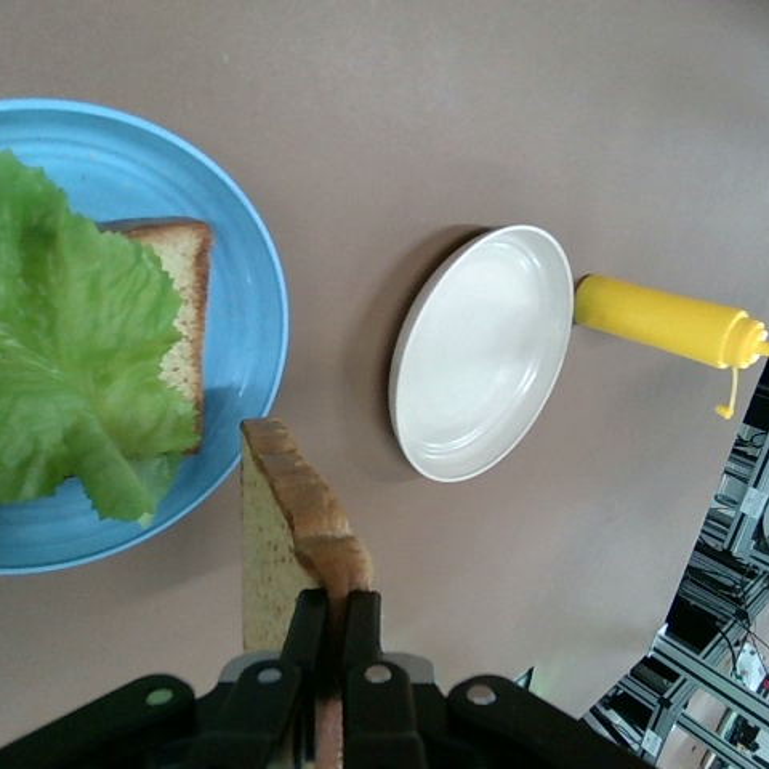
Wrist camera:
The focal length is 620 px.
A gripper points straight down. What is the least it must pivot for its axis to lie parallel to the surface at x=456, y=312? 88°
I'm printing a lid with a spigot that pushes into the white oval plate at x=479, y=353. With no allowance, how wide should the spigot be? 7.4 inches
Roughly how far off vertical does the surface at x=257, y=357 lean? 44°
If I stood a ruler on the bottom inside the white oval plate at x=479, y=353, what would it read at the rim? 0.8 inches
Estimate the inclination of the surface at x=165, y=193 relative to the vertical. 73°
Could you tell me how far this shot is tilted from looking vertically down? 50°
